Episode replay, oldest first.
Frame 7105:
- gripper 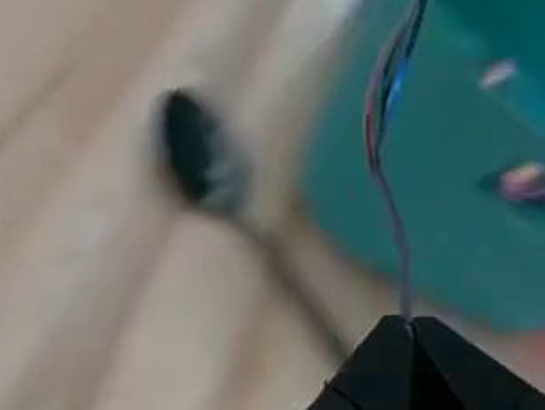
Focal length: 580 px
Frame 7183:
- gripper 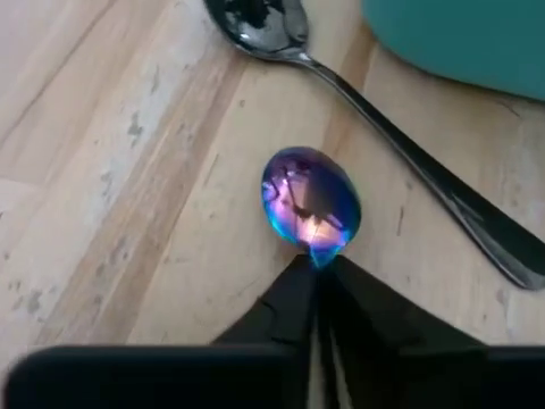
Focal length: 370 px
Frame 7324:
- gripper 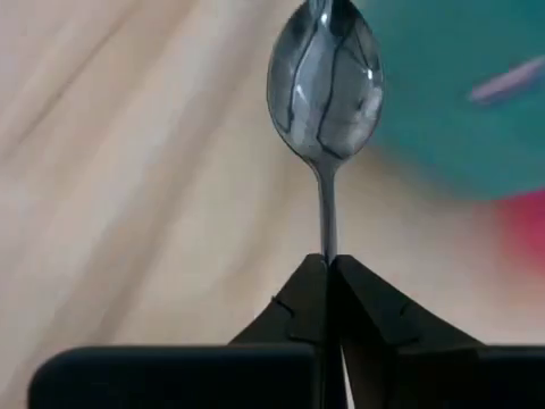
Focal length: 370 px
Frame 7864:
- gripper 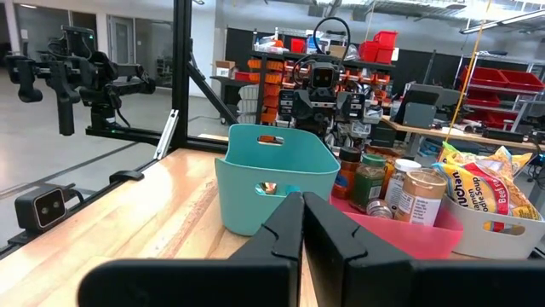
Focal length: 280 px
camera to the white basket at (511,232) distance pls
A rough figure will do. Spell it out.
forty-one centimetres

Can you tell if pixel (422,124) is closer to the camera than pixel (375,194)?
no

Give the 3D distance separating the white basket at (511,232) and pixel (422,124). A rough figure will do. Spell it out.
two hundred eight centimetres

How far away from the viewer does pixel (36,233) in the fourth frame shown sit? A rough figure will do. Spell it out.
thirty-six centimetres

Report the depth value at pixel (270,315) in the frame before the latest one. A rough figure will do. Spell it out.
seven centimetres

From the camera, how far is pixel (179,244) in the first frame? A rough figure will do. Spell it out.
twenty-three centimetres

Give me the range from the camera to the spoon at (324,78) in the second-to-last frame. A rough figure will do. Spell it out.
ten centimetres

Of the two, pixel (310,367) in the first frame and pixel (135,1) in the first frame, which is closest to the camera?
pixel (310,367) in the first frame

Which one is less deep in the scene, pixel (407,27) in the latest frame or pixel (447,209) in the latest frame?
pixel (447,209) in the latest frame

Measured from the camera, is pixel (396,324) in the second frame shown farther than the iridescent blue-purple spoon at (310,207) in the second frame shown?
no

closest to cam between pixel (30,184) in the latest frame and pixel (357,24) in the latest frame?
pixel (30,184) in the latest frame

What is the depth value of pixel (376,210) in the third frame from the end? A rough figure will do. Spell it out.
eleven centimetres

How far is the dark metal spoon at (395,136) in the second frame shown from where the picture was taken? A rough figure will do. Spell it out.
eleven centimetres

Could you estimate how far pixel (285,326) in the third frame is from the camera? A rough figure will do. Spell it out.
six centimetres

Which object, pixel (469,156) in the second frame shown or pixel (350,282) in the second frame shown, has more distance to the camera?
pixel (469,156) in the second frame shown

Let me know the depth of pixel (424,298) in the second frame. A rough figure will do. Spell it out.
ten centimetres

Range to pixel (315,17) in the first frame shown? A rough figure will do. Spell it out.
thirty-six centimetres

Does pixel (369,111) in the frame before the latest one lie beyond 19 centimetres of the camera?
no

